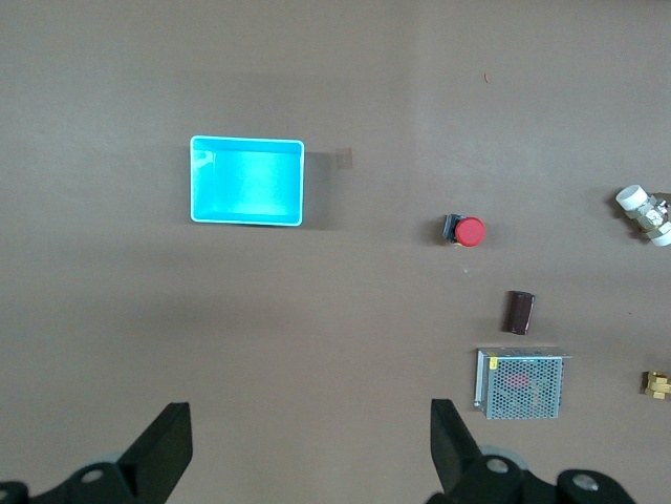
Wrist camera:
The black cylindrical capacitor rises three centimetres from the work surface.
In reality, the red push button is four centimetres wide.
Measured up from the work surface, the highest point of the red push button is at eight centimetres.
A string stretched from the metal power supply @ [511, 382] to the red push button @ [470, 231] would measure twenty-five centimetres.
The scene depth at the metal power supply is sixty centimetres.
